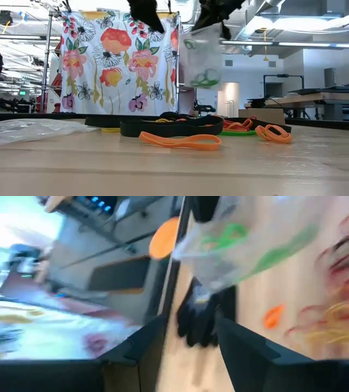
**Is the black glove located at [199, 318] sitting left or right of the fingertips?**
Right

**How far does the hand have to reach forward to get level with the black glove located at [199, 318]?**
9.7in

